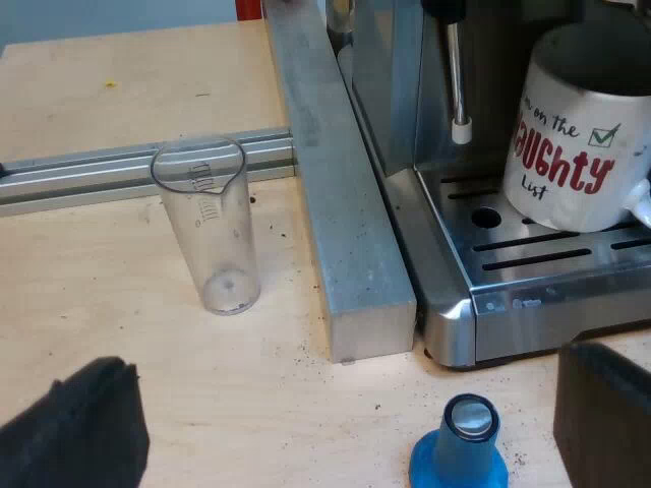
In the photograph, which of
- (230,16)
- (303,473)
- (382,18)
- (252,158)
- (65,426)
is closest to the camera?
(65,426)

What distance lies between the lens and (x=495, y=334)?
0.35m

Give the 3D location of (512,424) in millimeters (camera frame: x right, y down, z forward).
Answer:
(99, 92, 346)

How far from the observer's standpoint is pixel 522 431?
0.34m

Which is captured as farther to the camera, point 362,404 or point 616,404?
point 362,404

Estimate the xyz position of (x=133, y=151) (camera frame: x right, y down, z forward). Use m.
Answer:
(-0.157, -0.084, 0.486)

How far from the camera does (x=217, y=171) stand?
0.38 meters

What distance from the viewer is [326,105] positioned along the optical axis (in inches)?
18.72

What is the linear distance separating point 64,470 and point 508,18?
0.34 metres

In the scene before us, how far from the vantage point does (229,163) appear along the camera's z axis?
0.37 metres

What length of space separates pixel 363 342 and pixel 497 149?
0.16 metres

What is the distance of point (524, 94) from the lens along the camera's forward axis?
34.7cm

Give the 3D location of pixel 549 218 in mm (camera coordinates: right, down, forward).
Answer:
(128, -25, 369)

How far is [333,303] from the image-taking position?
0.34m

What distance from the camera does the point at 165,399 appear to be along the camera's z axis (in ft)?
1.19

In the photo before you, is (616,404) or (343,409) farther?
(343,409)

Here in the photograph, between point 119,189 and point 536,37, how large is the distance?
31.5cm

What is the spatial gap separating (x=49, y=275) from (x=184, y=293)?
0.320 feet

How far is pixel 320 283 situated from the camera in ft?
1.19

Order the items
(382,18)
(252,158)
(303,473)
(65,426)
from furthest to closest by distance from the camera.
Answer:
(252,158), (382,18), (303,473), (65,426)

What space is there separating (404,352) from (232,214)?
13.4 cm

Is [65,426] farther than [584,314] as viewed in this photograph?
No

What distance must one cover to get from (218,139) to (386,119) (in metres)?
0.11
